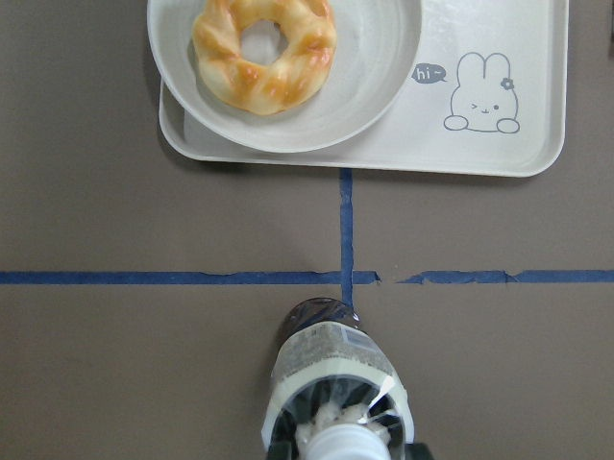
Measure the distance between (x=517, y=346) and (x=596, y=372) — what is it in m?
0.07

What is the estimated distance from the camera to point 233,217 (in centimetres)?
34.7

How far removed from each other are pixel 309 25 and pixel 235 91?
71 millimetres

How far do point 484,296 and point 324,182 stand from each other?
15.5 centimetres

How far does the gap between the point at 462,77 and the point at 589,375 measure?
25.8cm

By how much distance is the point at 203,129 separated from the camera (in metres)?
0.34

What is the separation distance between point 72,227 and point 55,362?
10.6cm

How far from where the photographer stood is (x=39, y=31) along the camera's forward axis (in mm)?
347

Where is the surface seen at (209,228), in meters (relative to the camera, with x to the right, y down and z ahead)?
(-0.076, -0.002, 0.347)

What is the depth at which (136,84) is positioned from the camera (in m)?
0.35

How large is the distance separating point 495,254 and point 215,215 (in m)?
0.22

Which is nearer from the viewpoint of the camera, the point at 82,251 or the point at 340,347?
the point at 340,347

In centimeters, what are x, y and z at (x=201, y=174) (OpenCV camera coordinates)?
(-8.3, -4.4, 34.7)

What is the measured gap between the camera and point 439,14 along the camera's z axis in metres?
0.35

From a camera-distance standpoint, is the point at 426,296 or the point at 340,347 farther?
the point at 426,296

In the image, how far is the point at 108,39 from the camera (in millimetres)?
348

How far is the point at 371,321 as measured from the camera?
0.35 m

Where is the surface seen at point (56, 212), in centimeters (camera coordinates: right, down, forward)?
(-19.5, -1.3, 34.5)

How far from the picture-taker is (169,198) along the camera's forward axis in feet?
1.14

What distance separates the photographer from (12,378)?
0.34 meters

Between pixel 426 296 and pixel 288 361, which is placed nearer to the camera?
pixel 288 361
